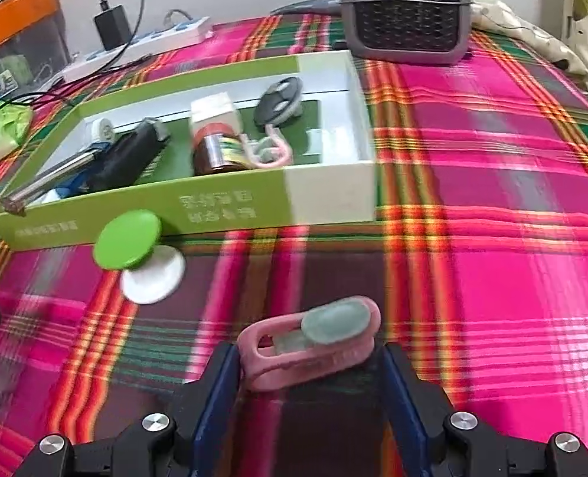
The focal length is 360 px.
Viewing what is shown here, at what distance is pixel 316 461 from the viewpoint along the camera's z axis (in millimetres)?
102

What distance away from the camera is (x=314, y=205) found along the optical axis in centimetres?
16.1

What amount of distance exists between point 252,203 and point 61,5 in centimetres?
80.7

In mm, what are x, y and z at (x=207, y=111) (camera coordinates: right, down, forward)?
(-58, -85, 227)

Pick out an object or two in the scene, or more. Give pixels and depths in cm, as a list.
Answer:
- green-and-white disc (134, 242): 14.2 cm
- open green box (239, 202): 16.2 cm
- pink clip (267, 354): 11.4 cm

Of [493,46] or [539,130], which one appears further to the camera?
[493,46]

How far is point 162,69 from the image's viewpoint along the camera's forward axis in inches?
14.58

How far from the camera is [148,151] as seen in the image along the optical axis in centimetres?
22.6

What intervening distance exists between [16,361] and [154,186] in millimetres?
120

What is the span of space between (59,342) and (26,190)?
90 mm

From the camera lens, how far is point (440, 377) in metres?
0.114

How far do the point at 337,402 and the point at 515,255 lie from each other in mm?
103

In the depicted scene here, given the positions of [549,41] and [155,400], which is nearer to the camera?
[155,400]

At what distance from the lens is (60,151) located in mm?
251

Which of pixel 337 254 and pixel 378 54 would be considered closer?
pixel 337 254

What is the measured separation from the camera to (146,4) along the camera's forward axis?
1.903 ft

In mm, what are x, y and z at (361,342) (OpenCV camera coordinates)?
(22, 34, 115)

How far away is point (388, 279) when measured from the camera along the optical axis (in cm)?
14.6
